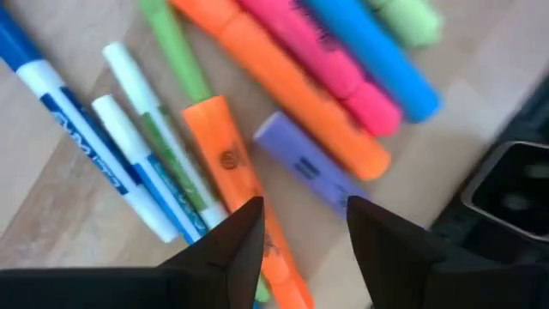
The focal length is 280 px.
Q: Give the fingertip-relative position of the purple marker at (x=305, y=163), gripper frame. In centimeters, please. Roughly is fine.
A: right by 0 cm, up by 1 cm, forward by 3 cm
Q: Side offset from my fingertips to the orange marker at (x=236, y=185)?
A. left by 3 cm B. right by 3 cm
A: A. left by 3 cm
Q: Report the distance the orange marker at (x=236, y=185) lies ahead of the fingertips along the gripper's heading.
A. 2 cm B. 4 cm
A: A. 2 cm
